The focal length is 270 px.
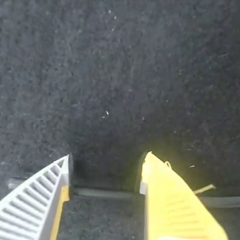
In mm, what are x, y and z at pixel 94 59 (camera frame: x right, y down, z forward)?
(-11, -25, 114)

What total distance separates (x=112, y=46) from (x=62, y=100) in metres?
0.03

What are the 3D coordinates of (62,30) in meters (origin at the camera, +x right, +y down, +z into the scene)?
(-0.023, -0.036, 0.110)

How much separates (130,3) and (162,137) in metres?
0.06

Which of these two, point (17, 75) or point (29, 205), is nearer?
point (29, 205)

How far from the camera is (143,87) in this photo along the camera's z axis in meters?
0.12

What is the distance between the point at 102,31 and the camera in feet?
0.37

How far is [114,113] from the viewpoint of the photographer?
4.73 inches

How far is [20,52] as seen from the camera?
0.362 feet

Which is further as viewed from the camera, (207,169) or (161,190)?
(207,169)

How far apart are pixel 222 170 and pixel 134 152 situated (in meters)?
0.04

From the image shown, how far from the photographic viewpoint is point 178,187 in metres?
0.10

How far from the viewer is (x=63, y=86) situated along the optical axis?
115 mm

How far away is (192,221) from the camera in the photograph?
8.6cm

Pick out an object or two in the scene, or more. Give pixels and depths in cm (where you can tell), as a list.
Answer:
- worktop (95, 56): 11.4 cm
- black cable (101, 193)

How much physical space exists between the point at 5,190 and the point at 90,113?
0.05 m

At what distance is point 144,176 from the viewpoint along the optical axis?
11.2cm
